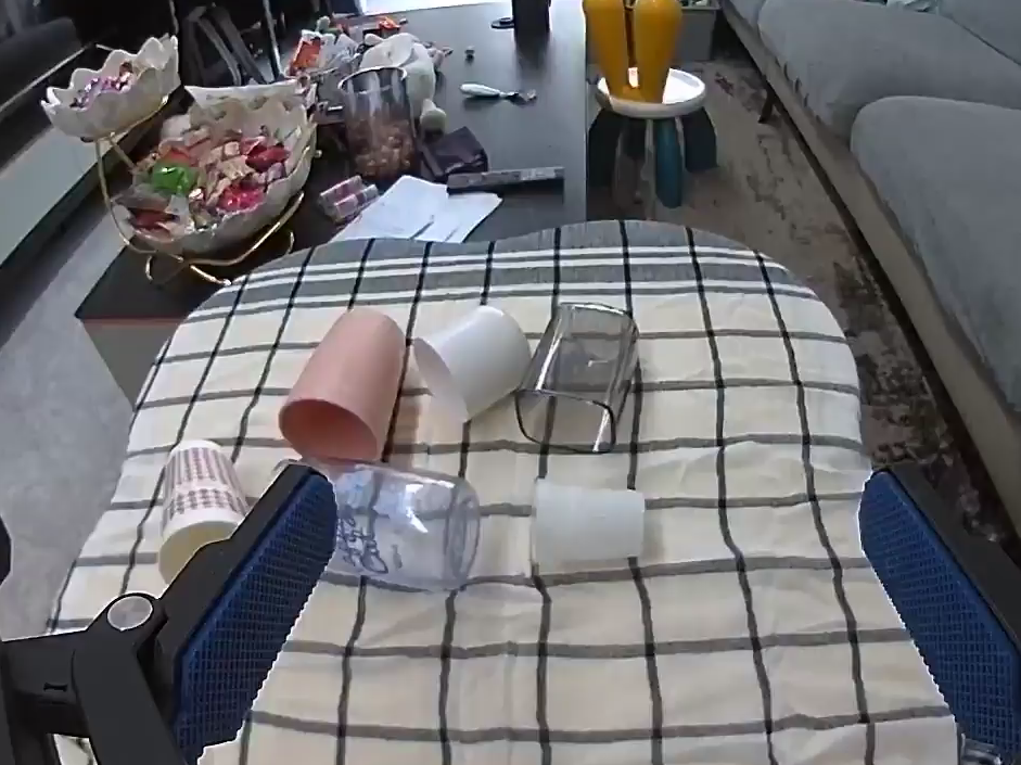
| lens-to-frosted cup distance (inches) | 14 |
